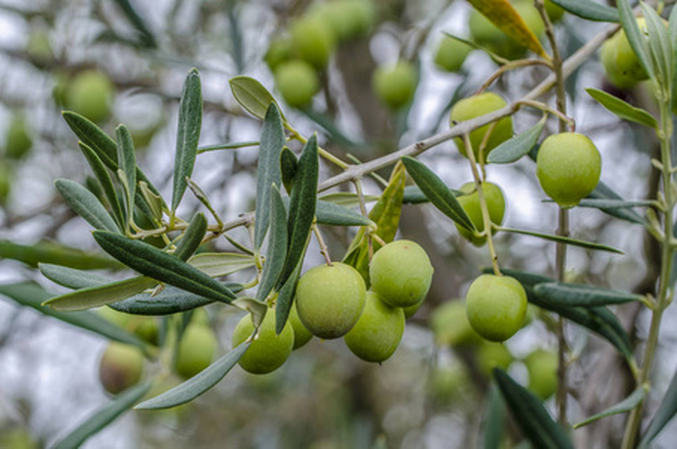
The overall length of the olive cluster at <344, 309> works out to 0.060 m.
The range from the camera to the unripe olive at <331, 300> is 0.306 m.
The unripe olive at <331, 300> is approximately 0.018 m in width.
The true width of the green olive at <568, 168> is 0.019 m.
